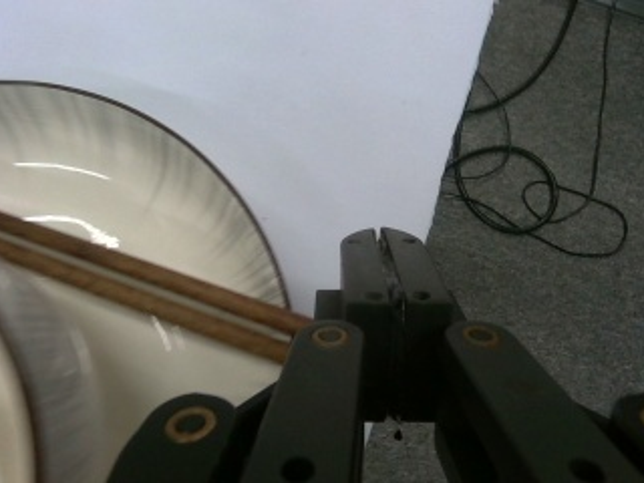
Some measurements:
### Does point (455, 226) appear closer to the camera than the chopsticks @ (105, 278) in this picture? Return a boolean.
false

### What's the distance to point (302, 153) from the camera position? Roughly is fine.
about 7 inches

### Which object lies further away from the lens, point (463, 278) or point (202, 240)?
point (463, 278)

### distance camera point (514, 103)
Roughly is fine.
about 33 inches

